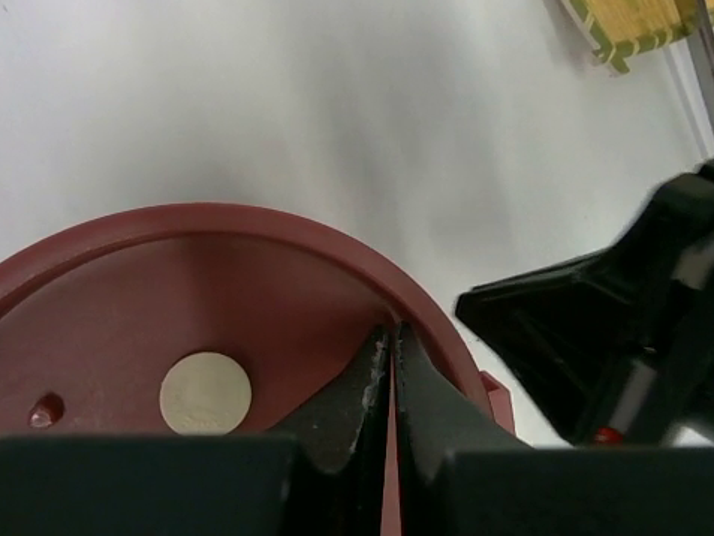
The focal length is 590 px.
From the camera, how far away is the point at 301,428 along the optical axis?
0.083 metres

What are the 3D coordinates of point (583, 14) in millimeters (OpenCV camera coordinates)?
(121, -136, 305)

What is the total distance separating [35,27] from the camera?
27.0 cm

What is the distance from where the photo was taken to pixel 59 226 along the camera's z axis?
0.277 m

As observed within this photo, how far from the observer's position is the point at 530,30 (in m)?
0.320

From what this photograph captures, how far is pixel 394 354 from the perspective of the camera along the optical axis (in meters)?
0.134

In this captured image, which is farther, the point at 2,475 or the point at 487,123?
the point at 487,123

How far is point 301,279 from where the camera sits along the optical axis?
143mm

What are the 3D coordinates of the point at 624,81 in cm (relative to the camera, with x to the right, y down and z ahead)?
(15.8, -11.0, 33.4)

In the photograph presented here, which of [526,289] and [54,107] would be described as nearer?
[526,289]

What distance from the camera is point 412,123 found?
30.9 centimetres

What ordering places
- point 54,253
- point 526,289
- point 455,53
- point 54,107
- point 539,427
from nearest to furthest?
point 54,253, point 526,289, point 54,107, point 455,53, point 539,427

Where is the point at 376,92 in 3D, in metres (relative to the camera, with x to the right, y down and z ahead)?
(0.010, -0.091, 0.304)

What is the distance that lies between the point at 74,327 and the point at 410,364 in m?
0.081

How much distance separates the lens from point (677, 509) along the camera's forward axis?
3.1cm

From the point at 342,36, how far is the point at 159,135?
0.103 metres

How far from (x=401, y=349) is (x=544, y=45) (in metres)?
0.264

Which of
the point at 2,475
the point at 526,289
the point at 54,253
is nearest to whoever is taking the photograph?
the point at 2,475

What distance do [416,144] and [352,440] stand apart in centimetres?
25.1

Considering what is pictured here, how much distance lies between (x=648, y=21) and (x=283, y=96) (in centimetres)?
21.3

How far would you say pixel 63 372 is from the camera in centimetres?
14.1

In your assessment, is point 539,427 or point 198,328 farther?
point 539,427
